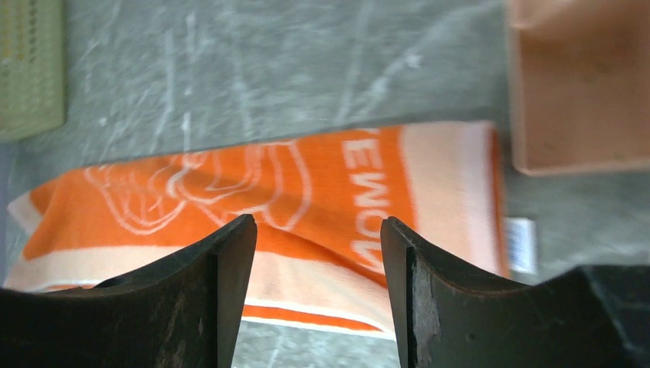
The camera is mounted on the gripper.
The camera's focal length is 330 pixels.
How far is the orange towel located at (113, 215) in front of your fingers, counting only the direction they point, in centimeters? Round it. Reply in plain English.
To be level with the orange towel located at (113, 215), the gripper must still advance 16 cm.
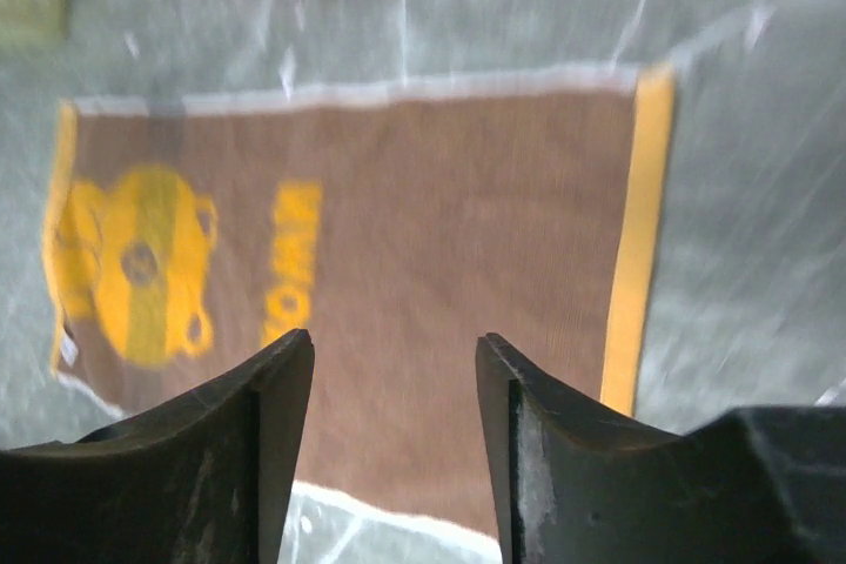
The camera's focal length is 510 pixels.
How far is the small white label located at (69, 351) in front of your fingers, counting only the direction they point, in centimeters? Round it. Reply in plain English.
To be level with the small white label located at (69, 351), the gripper must still advance 16 cm.
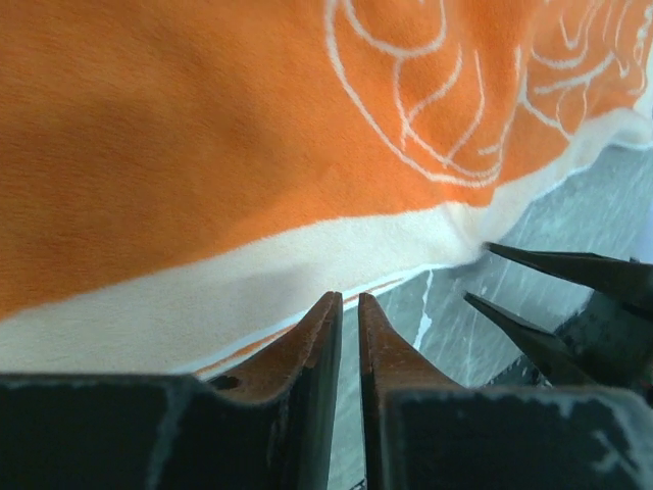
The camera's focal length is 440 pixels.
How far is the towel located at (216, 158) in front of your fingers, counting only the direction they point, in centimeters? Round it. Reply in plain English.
To be level with the towel located at (216, 158), the gripper must still advance 4 cm.
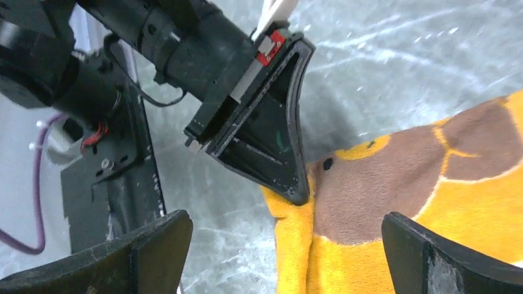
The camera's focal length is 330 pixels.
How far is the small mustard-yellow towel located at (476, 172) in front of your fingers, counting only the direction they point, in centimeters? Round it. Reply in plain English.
To be level with the small mustard-yellow towel located at (476, 172), the gripper must still advance 7 cm.
